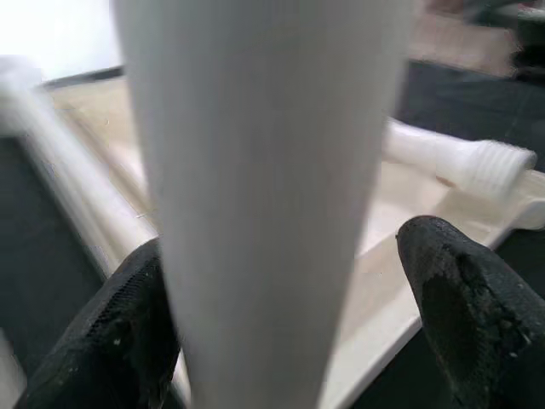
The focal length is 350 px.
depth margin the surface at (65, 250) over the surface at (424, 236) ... 19.0 cm
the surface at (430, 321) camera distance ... 7.8 cm
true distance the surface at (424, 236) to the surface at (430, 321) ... 2.0 cm
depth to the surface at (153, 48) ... 5.1 cm
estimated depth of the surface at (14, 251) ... 27.6 cm
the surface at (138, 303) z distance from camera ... 6.6 cm
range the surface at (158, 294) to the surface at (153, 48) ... 4.5 cm
